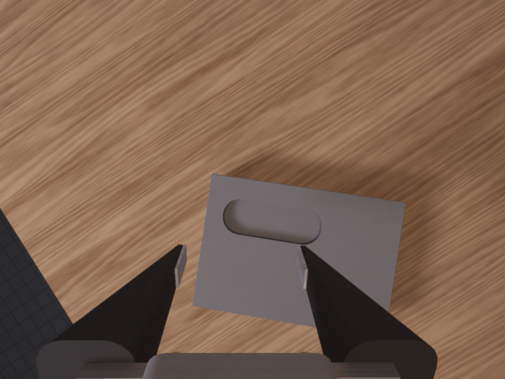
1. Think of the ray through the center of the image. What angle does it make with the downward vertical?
4 degrees
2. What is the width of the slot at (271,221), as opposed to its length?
1.1 inches
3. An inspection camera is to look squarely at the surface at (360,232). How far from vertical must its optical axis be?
0 degrees
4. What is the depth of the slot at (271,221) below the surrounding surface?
0.3 inches
